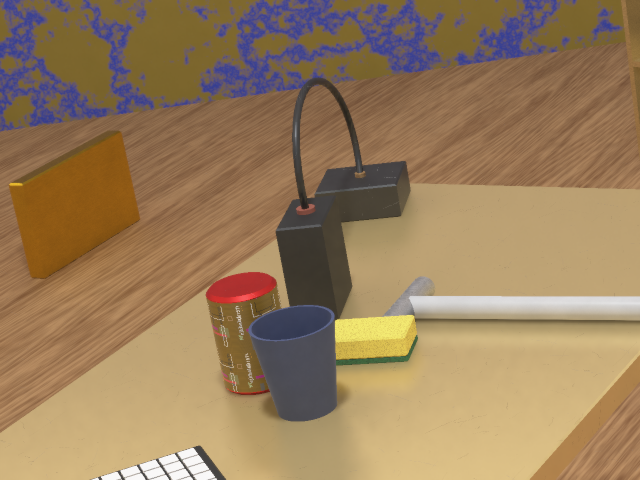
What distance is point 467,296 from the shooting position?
1935 millimetres

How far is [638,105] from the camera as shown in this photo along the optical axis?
2.749 m

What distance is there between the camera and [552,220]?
7.162 feet

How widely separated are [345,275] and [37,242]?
215.2 centimetres

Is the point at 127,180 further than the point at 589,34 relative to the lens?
No

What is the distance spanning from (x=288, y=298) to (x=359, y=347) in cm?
15.5

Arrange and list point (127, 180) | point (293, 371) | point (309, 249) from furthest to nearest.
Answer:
point (127, 180) → point (309, 249) → point (293, 371)

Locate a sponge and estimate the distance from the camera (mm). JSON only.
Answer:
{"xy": [375, 340], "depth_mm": 1863}

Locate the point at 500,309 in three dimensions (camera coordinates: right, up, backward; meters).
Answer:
(0.191, -0.074, -1.909)

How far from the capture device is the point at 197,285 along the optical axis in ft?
12.862

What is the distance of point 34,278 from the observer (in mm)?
4147

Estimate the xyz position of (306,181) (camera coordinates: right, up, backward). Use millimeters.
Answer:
(-34, 146, -4481)

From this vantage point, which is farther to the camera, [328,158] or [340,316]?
[328,158]

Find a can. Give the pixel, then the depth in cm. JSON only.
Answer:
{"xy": [233, 325], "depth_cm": 182.3}

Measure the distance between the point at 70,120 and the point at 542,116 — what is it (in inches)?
60.62

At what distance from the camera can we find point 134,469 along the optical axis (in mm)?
1697

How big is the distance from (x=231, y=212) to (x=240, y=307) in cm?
254.6

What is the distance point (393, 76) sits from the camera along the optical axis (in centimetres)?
528.2

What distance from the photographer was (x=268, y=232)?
13.677 ft
